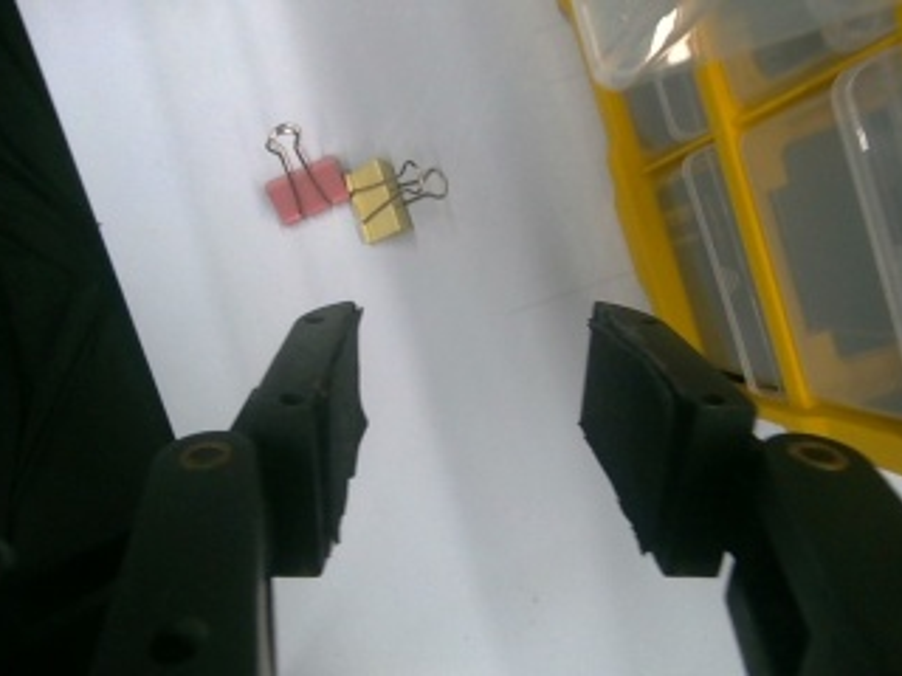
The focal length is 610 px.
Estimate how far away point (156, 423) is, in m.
0.440
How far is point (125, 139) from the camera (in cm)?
35.0
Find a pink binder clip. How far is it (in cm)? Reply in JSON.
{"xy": [311, 190], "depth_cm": 34.1}
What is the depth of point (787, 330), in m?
0.249
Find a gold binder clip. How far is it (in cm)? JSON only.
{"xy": [379, 187], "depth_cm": 33.7}
